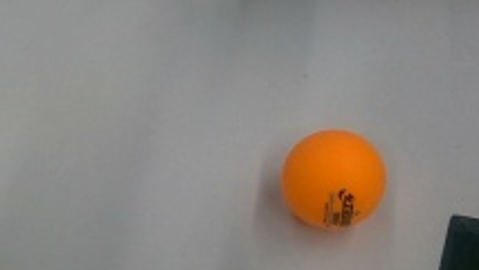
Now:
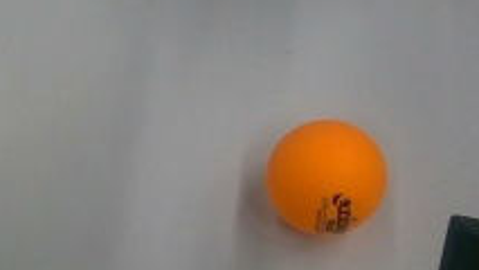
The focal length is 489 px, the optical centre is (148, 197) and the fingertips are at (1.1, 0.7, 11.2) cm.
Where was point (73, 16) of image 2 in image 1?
[112, 40]
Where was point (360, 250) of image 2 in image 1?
[363, 245]
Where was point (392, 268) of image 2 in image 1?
[391, 261]
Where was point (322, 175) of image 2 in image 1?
[330, 174]
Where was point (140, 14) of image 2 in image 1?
[173, 38]
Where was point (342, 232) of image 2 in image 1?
[347, 226]
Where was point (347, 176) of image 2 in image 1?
[351, 176]
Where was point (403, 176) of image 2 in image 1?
[403, 183]
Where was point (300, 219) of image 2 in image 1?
[310, 213]
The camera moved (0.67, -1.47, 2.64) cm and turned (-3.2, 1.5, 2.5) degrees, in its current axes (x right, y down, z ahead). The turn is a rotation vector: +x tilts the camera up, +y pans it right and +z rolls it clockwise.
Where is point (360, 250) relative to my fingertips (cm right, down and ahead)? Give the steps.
In image 1: (363, 245)
Lens distortion: small
Without the rotation = (363, 245) rotated by (3.2, -1.5, -2.5) degrees = (348, 208)
Shift in y = 208 − 250 = -42 px
Pixels from centre = 208 − 197 = 11 px
Depth = (focal length × move down − pixels from centre × move ahead) ÷ shift = (489 × (-1.47) − 11 × 2.64) ÷ (-42) = (-718.83 − 29.04) ÷ (-42) = -747.87 ÷ (-42) = 17.8 cm
Right of the camera = (x − centre x) × depth ÷ focal length = (360 − 148) × 17.8 ÷ 489 = 7.7 cm
Down from the camera = (y − centre y) × depth ÷ focal length = (250 − 197) × 17.8 ÷ 489 = 1.9 cm
Offset = (right, down, depth) − fingertips = (7.7, 1.9, 17.8) − (1.1, 0.7, 11.2) = (6.6, 1.2, 6.6) cm
Would the fingertips close on that exact spot? no
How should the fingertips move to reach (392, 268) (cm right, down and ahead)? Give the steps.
In image 1: (391, 261)
Lens distortion: small
Without the rotation = (391, 261) rotated by (3.2, -1.5, -2.5) degrees = (376, 223)
Shift in y = 223 − 268 = -45 px
Pixels from centre = 223 − 197 = 26 px
Depth = (focal length × move down − pixels from centre × move ahead) ÷ shift = (489 × (-1.47) − 26 × 2.64) ÷ (-45) = (-718.83 − 68.64) ÷ (-45) = -787.47 ÷ (-45) = 17.5 cm
Right of the camera = (x − centre x) × depth ÷ focal length = (392 − 148) × 17.5 ÷ 489 = 8.7 cm
Down from the camera = (y − centre y) × depth ÷ focal length = (268 − 197) × 17.5 ÷ 489 = 2.5 cm
Offset = (right, down, depth) − fingertips = (8.7, 2.5, 17.5) − (1.1, 0.7, 11.2) = (7.6, 1.8, 6.3) cm
Would the fingertips close on that exact spot? no
